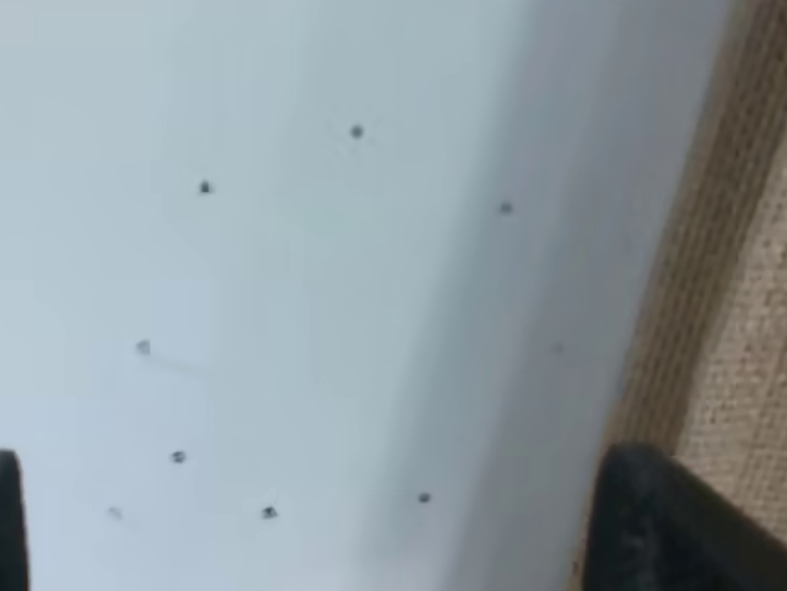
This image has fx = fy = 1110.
Operator: Figure out whether the bag at pixel (780, 290) lies left or right of the hand.
Robot: right
Operator: Would a 1.8 inches advance of the TCP along its approach vector fall short of the bag at pixel (780, 290)? (Y/N)
Robot: Y
